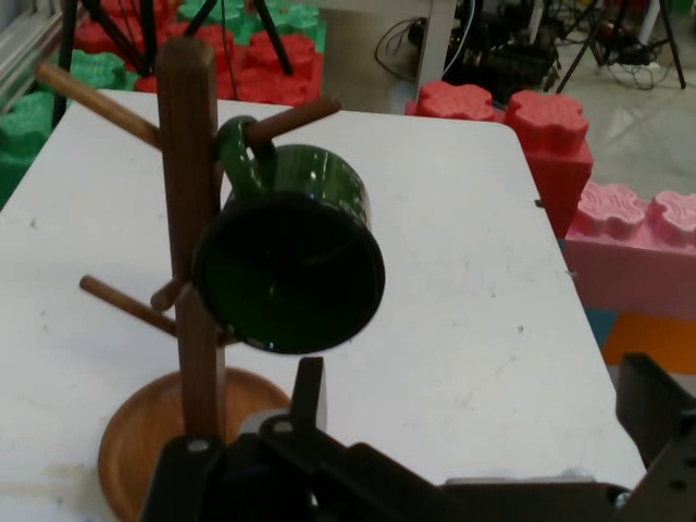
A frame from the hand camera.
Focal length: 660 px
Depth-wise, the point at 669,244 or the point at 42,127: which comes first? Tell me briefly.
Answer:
The point at 42,127, it seems.
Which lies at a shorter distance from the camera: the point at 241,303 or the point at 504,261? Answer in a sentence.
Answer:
The closer one is the point at 241,303.
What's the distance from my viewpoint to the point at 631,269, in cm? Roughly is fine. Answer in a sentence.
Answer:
It's roughly 119 cm from the lens.
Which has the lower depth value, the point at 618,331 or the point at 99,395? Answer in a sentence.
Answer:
That's the point at 99,395.
